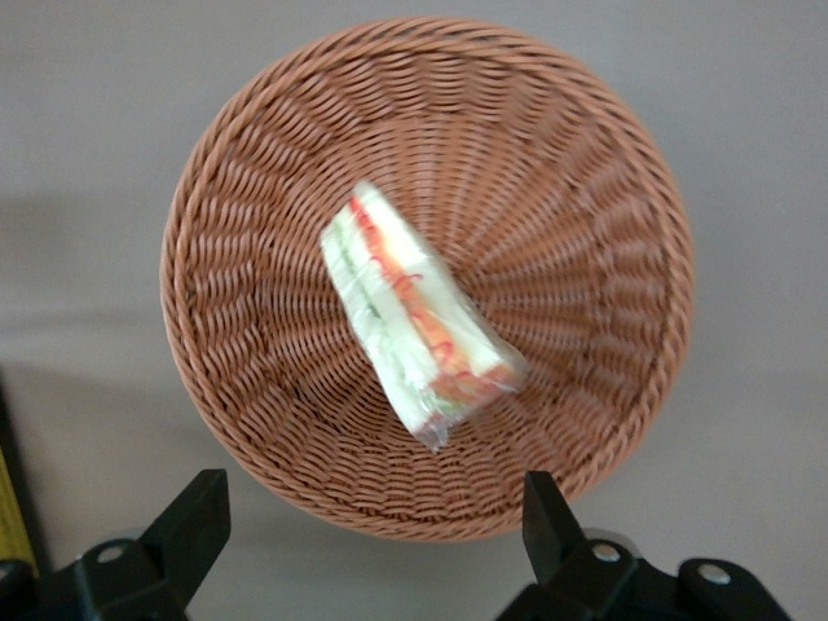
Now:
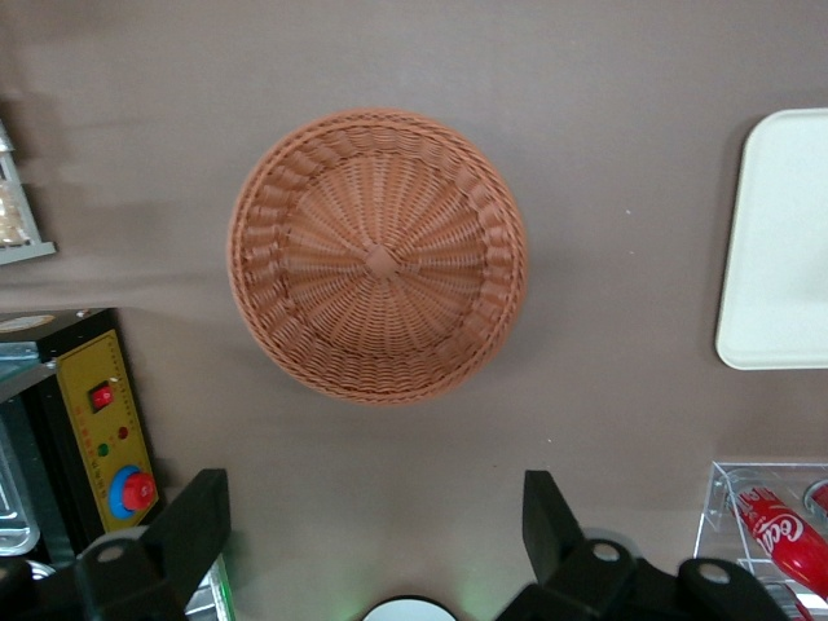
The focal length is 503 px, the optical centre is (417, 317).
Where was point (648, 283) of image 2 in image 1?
out of view
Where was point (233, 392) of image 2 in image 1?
hidden
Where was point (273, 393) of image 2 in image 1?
[244, 500]
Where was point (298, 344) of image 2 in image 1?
[282, 433]
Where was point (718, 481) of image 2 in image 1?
out of view
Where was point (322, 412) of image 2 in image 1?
[321, 530]
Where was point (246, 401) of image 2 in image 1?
hidden
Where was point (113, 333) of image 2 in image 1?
out of view
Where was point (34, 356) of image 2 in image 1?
out of view
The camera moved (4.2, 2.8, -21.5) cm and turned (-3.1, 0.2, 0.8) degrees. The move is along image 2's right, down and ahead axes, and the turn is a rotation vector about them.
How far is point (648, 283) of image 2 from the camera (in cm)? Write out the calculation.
In image 1: out of view, so can't triangulate
Estimated depth ~ 53.8 cm
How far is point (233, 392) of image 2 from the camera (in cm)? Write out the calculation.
In image 1: hidden, so can't triangulate
Estimated depth ~ 60.3 cm
